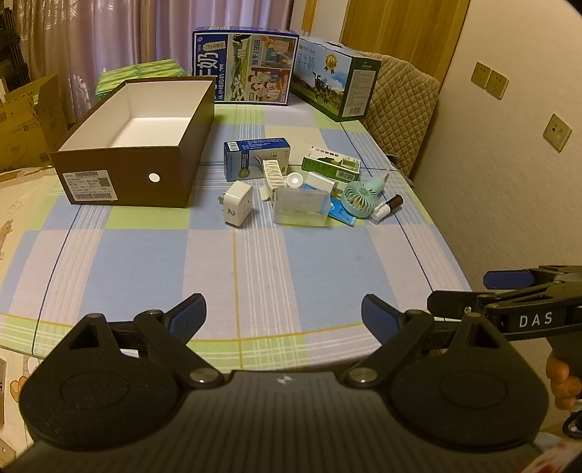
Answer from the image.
Compute the depth of the checked tablecloth at (291, 266) in camera coordinates. -> 0.386 metres
Need depth of the mint hand fan at (360, 198) from the camera. -> 0.453 metres
Estimate how far the white plug adapter at (238, 202) lies from the blue carton at (256, 156) in the physical scene. -> 0.135 metres
Which sits further from the lens, the open dark brown box at (146, 171) or the green carton at (331, 166)? -> the green carton
